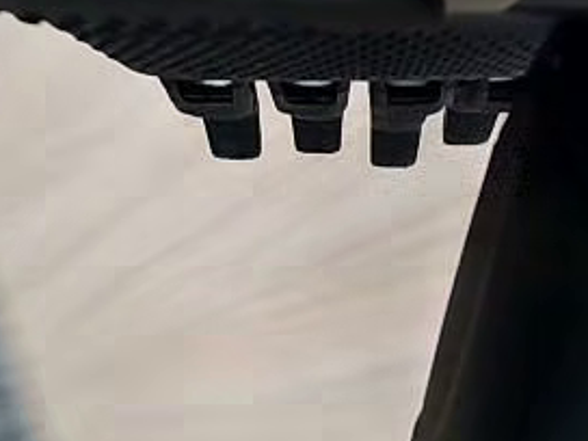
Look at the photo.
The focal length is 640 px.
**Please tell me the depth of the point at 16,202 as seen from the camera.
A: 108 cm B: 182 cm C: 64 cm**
C

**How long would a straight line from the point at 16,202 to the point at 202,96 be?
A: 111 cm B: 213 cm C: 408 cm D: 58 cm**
D

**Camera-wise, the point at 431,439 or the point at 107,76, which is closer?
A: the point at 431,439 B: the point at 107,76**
A

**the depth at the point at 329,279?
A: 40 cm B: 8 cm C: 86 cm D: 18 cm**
A

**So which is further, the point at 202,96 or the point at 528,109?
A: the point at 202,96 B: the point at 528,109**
A

